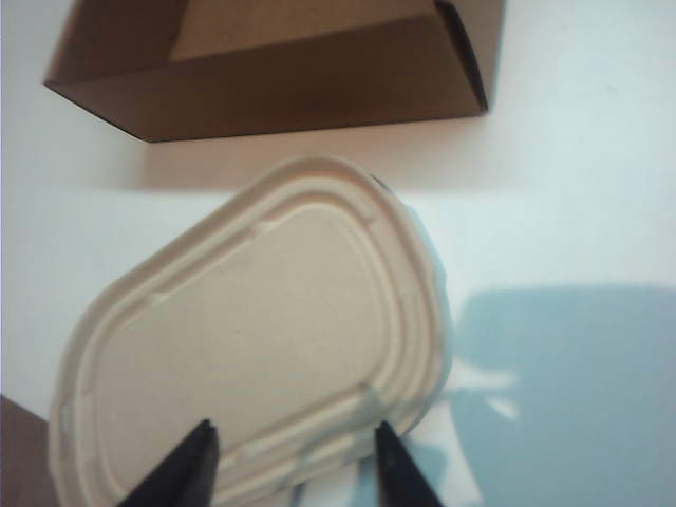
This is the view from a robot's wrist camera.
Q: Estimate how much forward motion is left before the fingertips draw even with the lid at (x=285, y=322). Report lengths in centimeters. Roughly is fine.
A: 10 centimeters
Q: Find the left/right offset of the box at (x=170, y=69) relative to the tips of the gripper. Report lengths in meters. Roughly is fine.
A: left 0.07 meters
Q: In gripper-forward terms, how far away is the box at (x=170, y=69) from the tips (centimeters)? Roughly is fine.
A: 14 centimeters
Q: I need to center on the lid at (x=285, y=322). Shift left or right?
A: left
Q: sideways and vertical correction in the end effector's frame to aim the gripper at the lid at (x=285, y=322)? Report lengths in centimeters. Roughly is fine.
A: left 2 centimeters, down 5 centimeters
